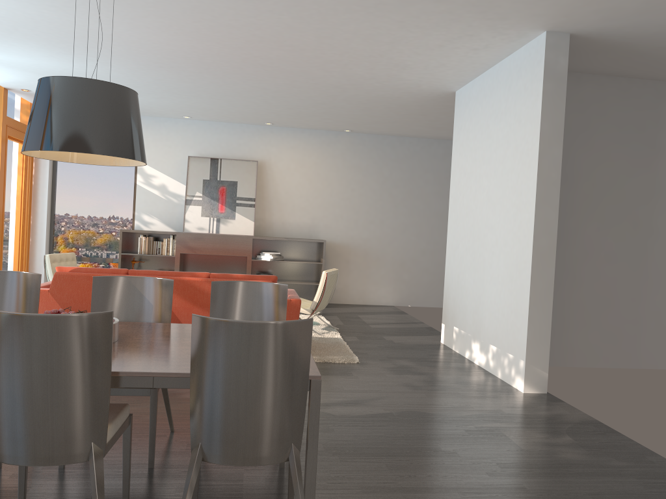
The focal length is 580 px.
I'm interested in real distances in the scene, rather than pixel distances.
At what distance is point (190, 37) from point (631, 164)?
4.81 m

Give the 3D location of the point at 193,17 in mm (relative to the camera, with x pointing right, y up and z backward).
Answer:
(-1237, 2016, -5112)

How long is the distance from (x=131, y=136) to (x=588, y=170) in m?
5.06

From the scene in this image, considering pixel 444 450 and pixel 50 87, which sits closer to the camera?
pixel 50 87

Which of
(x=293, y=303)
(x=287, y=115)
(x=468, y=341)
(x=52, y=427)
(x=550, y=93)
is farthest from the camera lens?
(x=287, y=115)

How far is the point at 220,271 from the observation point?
964 centimetres

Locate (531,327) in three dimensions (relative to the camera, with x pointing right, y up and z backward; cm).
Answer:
(173, -72, -503)

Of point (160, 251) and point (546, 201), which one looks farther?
point (160, 251)

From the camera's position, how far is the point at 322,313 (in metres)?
9.23

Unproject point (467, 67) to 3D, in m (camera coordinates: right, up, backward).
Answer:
(1.43, 1.89, -6.14)

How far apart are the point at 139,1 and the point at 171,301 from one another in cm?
278

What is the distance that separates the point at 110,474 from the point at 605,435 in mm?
3224

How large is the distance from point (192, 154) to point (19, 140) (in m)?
2.70

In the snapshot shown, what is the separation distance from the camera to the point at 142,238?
373 inches

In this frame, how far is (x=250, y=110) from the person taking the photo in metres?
9.03

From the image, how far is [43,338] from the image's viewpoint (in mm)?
2046

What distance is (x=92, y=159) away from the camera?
3.09 m

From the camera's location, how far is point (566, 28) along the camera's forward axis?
4898 millimetres

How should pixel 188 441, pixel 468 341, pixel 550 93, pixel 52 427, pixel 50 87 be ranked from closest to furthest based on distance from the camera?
pixel 52 427 → pixel 50 87 → pixel 188 441 → pixel 550 93 → pixel 468 341

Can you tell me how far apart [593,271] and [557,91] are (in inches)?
86.6

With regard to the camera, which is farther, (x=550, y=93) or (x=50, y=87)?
(x=550, y=93)

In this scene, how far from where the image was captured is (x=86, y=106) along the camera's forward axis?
8.50ft

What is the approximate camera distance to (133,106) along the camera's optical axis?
9.11 feet
